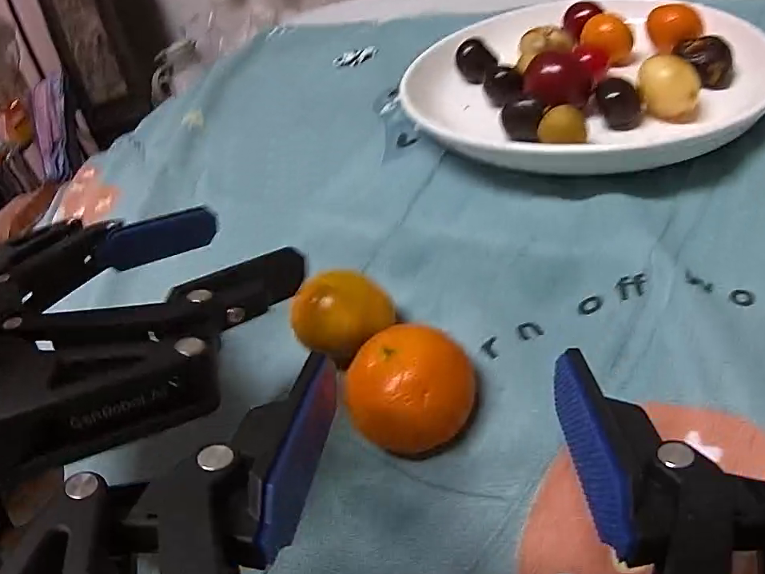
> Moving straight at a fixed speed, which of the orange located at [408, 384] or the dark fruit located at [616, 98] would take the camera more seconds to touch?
The dark fruit.
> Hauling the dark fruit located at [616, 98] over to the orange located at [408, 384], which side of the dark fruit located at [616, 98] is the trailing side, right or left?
Right.
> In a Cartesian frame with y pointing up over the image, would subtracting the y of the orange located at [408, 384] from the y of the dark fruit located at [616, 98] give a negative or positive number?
Positive.
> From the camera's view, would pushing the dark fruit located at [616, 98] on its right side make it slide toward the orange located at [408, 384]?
Yes.
